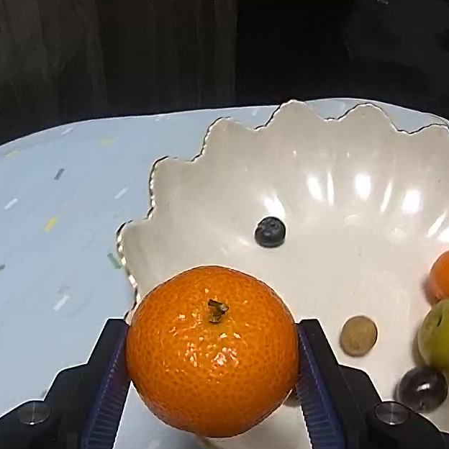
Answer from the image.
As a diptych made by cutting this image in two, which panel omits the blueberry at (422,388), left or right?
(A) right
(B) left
B
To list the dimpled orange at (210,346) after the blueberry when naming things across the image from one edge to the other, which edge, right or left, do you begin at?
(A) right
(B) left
A
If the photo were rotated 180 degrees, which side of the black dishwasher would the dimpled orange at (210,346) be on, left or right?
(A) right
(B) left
A
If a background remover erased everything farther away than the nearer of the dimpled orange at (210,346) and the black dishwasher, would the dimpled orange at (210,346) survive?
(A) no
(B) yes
B
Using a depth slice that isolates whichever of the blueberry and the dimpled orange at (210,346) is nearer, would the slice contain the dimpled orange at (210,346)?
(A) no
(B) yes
B
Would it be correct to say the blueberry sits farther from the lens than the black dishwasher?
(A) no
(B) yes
A
